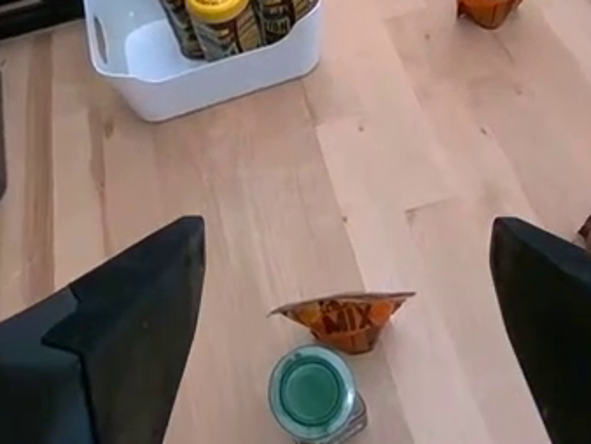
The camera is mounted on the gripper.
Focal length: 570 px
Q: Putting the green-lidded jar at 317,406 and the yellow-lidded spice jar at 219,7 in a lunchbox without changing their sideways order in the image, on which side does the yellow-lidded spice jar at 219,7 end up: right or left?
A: left
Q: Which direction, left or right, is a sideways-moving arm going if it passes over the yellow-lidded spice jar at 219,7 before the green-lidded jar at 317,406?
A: right
